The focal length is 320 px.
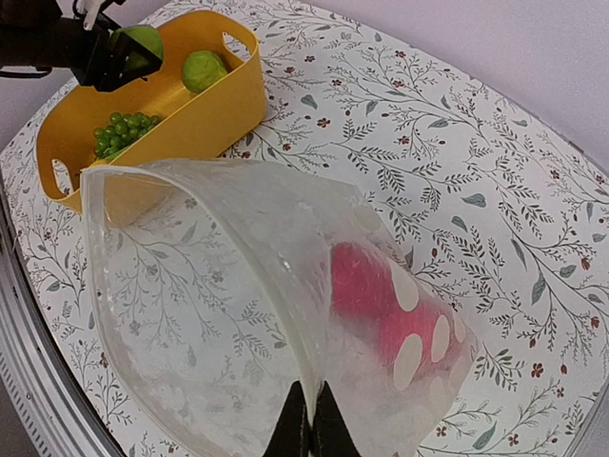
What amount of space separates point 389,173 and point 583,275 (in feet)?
0.924

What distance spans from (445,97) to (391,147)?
13.0cm

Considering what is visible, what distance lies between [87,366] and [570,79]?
744 millimetres

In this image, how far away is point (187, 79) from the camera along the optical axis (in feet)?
1.363

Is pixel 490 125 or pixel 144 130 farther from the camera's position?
pixel 144 130

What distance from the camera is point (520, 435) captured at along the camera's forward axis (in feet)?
0.784

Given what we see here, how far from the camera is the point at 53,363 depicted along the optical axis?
32.2 centimetres

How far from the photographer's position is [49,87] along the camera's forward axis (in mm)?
571

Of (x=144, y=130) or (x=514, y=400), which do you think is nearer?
(x=514, y=400)

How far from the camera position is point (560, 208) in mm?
328

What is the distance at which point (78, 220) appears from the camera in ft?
1.330

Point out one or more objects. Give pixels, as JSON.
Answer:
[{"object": "zip-top bag", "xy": [220, 287]}]

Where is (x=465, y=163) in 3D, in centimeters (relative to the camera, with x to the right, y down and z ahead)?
(20.0, -7.9, 36.7)

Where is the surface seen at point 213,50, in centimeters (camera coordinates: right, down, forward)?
(-14.1, -26.8, 43.4)

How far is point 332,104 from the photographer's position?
16.73 inches

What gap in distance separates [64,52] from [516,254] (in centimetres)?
53.4

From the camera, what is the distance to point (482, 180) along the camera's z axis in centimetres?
35.6

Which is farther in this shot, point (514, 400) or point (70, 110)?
point (70, 110)
